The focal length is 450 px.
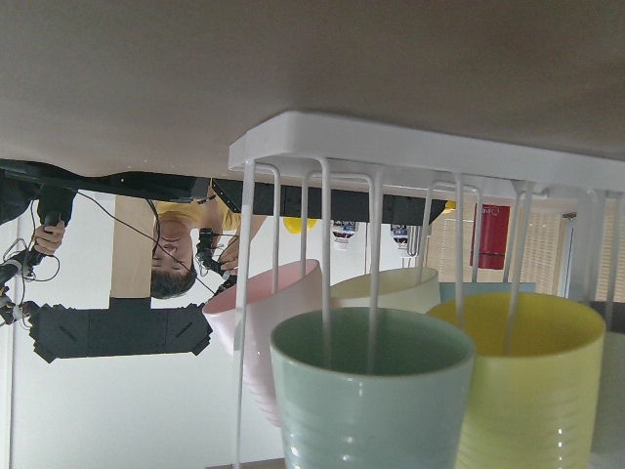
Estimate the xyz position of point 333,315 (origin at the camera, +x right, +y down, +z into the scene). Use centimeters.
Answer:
(0.9, 3.4, 20.1)

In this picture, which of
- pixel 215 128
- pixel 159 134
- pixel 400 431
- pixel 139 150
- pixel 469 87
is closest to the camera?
pixel 469 87

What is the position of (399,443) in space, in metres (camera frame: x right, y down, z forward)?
(0.027, 0.063, 0.139)

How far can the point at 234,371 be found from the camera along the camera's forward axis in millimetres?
214

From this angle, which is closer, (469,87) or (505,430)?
(469,87)

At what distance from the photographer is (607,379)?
202 mm

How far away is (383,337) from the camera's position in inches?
7.94

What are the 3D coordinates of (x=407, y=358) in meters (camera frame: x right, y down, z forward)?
(0.041, 0.052, 0.196)

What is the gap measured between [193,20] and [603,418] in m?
0.231

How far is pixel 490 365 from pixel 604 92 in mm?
106

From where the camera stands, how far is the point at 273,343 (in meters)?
0.166

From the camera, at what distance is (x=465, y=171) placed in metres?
0.178

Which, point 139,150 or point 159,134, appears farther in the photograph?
point 139,150

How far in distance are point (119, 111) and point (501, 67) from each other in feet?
0.487

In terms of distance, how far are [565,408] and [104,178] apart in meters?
0.583

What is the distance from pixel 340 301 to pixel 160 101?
0.510ft

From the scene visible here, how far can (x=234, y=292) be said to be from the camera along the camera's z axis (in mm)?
293

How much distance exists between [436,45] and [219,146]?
7.85 inches

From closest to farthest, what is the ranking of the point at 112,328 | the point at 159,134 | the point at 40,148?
the point at 159,134
the point at 40,148
the point at 112,328

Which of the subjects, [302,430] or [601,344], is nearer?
[302,430]

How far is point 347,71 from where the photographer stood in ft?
0.358

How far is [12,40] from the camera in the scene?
4.07 inches

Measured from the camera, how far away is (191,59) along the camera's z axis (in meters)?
0.108
